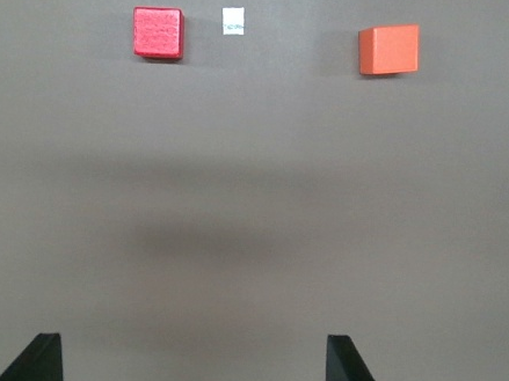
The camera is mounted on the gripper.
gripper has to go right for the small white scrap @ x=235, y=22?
Yes.
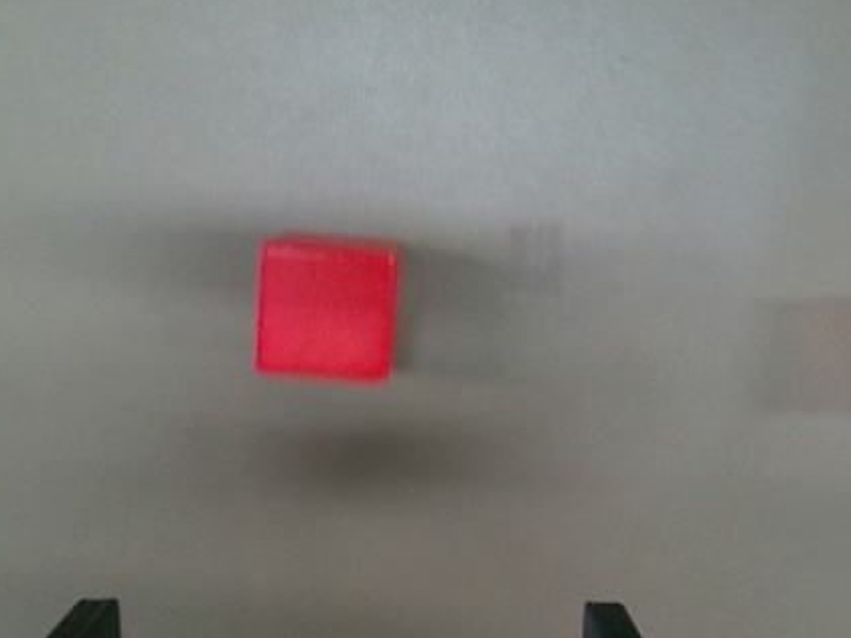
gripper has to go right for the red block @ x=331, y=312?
No.
